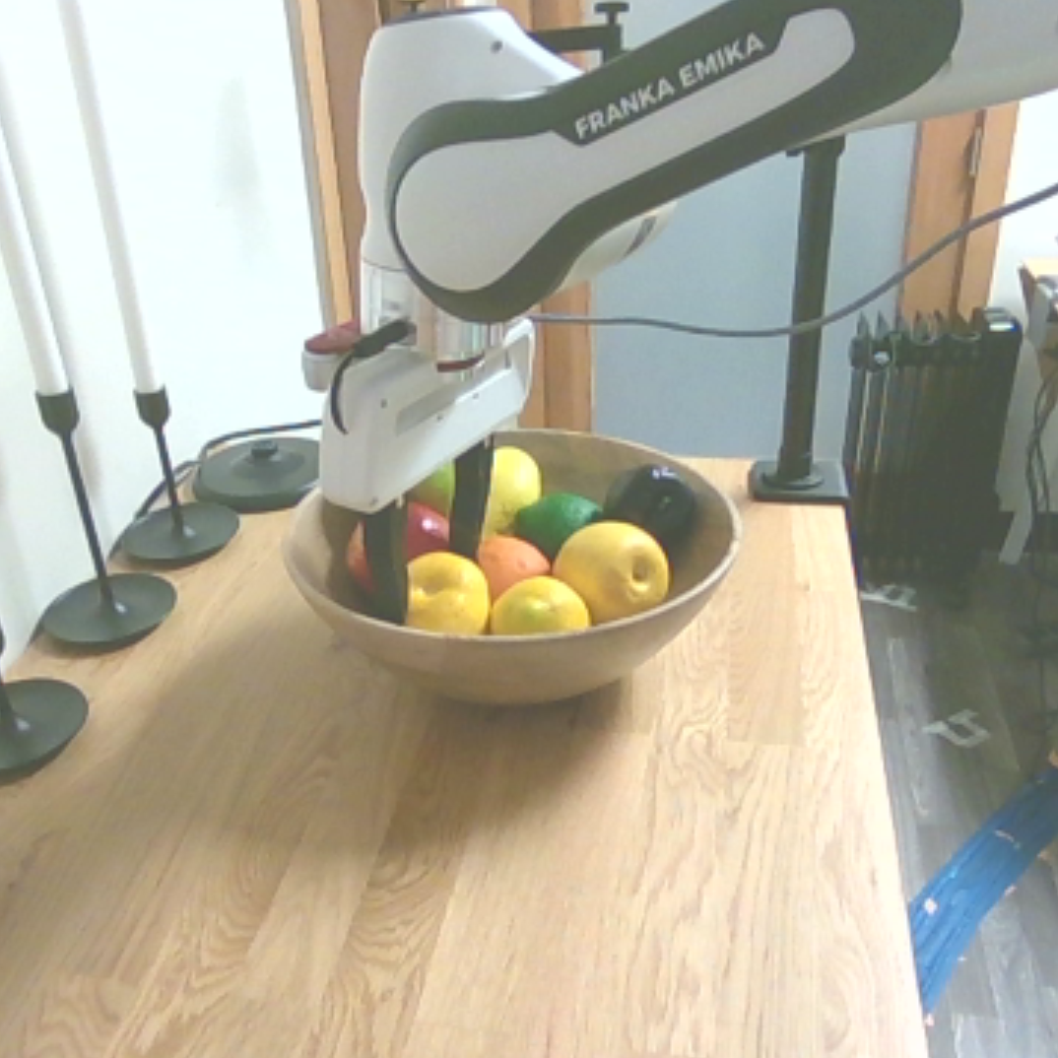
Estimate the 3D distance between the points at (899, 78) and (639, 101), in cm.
9.8
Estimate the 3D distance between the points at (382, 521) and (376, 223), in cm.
17.2
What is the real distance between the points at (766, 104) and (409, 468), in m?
0.295
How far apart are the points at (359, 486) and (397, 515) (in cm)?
5.5
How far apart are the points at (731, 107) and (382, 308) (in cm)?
25.2
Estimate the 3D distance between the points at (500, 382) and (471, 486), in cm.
7.3
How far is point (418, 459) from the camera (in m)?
0.684
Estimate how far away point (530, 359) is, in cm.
77.4
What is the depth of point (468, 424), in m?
0.728
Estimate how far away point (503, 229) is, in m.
0.507
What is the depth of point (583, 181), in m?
0.491
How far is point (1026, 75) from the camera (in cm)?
45.3
